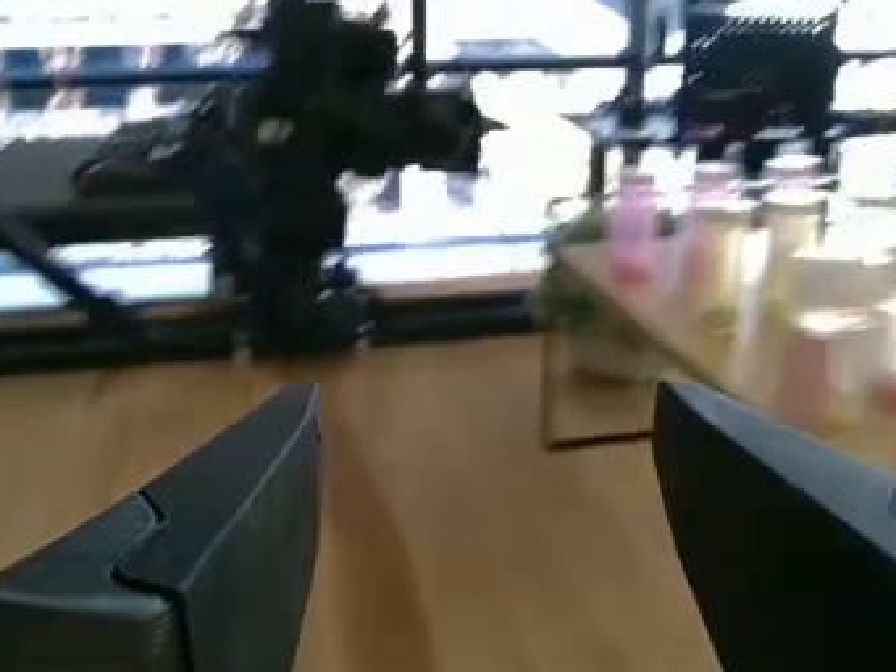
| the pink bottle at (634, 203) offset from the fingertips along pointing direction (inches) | 15.8 |
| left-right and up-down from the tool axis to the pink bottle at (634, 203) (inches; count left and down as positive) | (-4.7, 3.5) |
